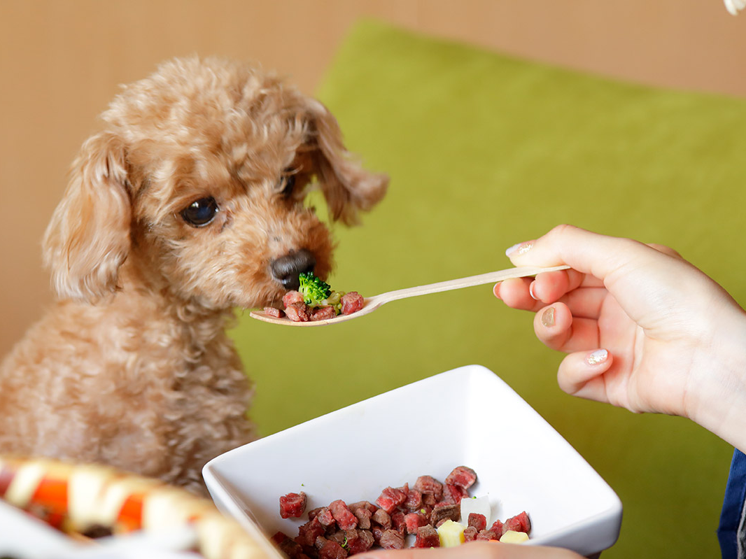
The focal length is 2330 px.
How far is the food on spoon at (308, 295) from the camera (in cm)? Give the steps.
Opposite edges: (262, 309), (364, 300)
Physical span across the view ≈ 4.4 cm
Span in pixels = sqrt((364 - 262)^2 + (309 - 300)^2) = 102 px
Distance = focal length * physical span / span in pixels = 2330 * 4.4 / 102 = 100.5 cm
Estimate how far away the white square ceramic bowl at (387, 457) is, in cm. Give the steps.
Opposite edges: (202, 473), (618, 497)
Physical span across the view ≈ 17.4 cm
Span in pixels = sqrt((618 - 202)^2 + (497 - 473)^2) = 417 px
Distance = focal length * physical span / span in pixels = 2330 * 17.4 / 417 = 97.2 cm
